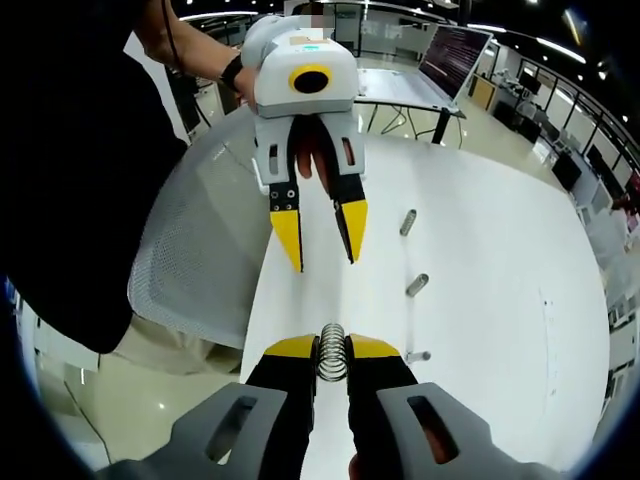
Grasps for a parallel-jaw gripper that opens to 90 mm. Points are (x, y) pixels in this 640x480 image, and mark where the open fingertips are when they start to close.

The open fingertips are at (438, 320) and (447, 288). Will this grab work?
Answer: No

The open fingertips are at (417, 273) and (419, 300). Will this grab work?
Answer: Yes

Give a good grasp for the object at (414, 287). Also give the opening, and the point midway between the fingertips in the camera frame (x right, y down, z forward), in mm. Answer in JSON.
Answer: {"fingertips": [[408, 301], [421, 271]], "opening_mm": 53, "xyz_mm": [122, 58, 274]}

